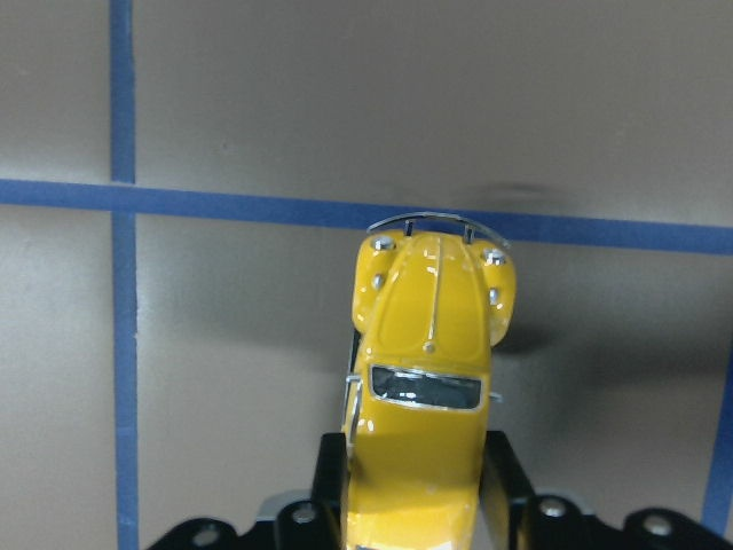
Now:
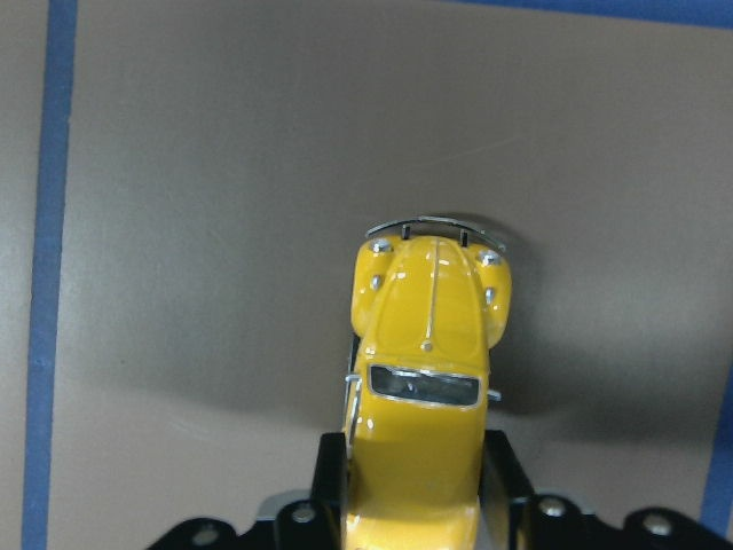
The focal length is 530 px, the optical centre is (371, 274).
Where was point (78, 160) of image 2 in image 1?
[145, 365]
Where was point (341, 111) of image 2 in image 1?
hidden
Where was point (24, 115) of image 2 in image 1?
[99, 330]
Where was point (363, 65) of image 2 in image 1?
hidden
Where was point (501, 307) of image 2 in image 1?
moved
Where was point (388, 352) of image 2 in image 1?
moved
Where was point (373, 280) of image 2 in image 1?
moved
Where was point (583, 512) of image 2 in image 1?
on the gripper
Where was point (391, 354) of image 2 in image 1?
moved
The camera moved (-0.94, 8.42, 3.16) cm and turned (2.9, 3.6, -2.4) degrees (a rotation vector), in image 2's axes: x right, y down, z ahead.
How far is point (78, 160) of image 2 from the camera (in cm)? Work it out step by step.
Match in image 1: (145, 365)
Lens distortion: small
Corrected for the turn = (145, 365) rotated by (-2.9, -3.6, 2.4) degrees = (98, 385)
Disparity in y = 385 - 160 = 225 px
Pixels from centre = 385 - 274 = 111 px
Depth = (focal length × move down - pixels from centre × move ahead) / disparity = (530 × 8.42 - 111 × 3.16) / 225 = (4462.6 - 350.76) / 225 = 4111.84 / 225 = 18.3 cm
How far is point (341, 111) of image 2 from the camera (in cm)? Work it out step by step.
Match in image 1: hidden, so can't triangulate
Estimated depth ≈ 17.7 cm
